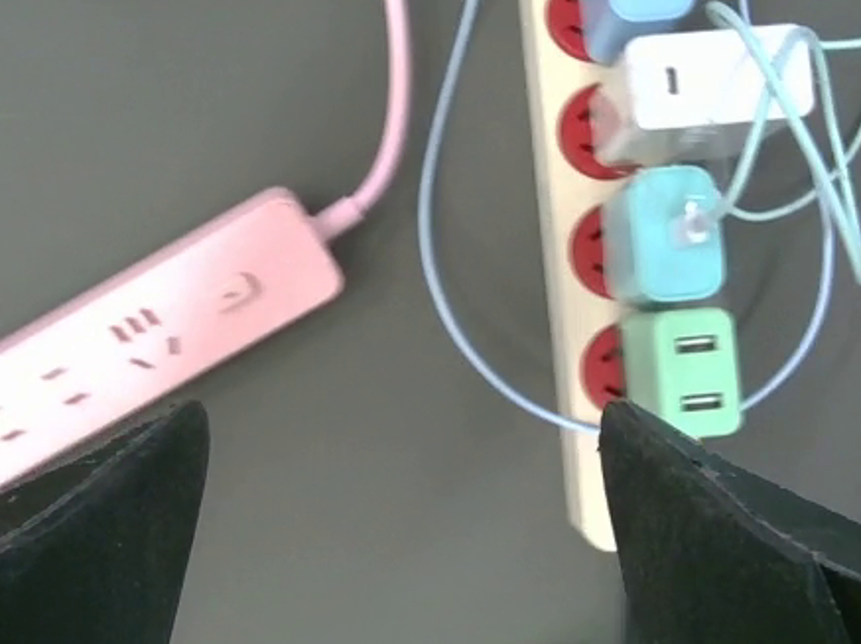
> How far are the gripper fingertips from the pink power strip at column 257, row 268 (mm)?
I'd put it at 152 mm.
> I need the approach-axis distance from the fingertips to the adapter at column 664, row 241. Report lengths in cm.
About 9.4 cm along the axis.
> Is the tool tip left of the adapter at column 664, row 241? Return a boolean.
True
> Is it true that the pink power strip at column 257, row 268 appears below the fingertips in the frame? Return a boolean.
False.
